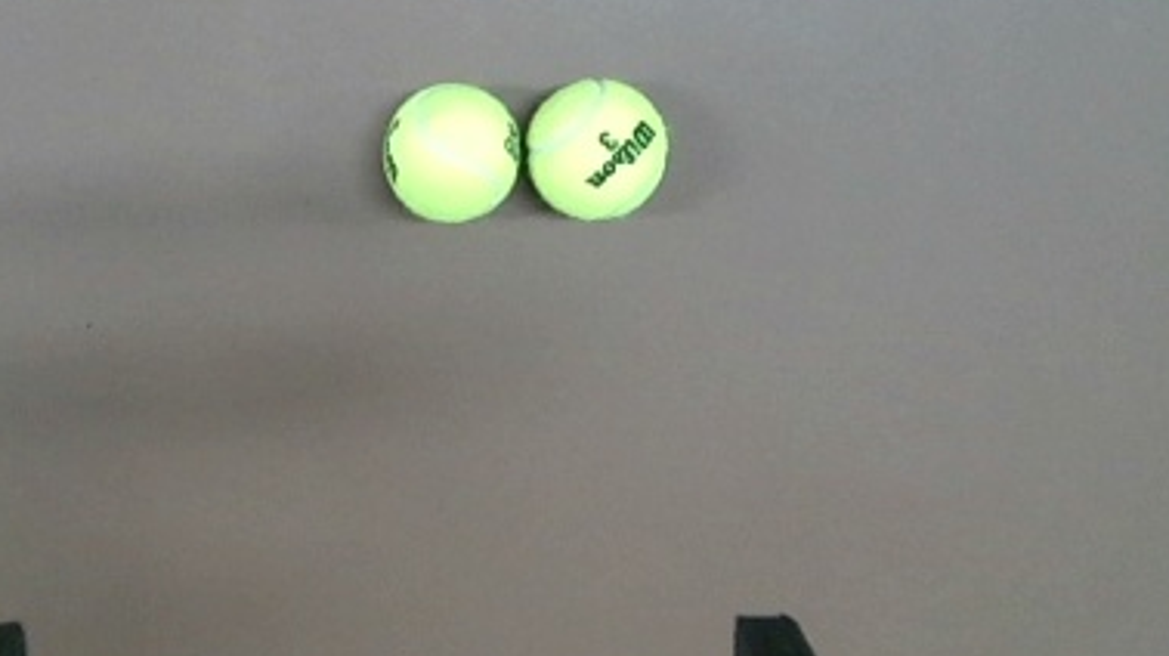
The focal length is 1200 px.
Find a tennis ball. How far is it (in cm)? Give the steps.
Position in the image: (449, 137)
Edges: (385, 153), (521, 153)
Apparent size = 521 - 385 = 136 px
Real size ~ 6.5 cm
Distance from the camera = focal length * real size / apparent size = 1200 * 6.5 / 136 = 57.4 cm
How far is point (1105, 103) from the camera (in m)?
0.614
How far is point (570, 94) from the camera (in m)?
0.573
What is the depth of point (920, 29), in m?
0.610
